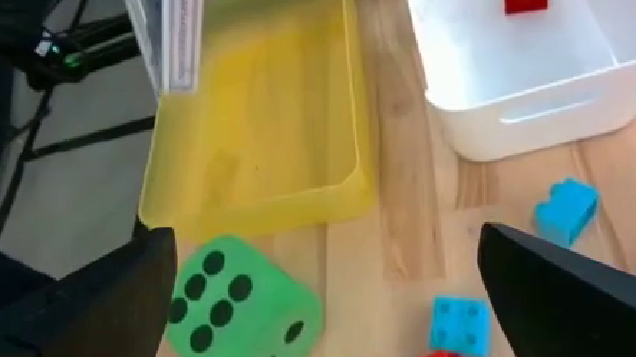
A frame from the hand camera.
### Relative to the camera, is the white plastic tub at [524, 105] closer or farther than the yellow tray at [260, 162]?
closer

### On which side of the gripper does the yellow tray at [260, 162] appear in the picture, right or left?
left

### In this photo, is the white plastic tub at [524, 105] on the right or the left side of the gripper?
right

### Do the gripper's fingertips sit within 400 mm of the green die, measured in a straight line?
yes

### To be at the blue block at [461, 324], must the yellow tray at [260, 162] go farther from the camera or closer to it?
closer

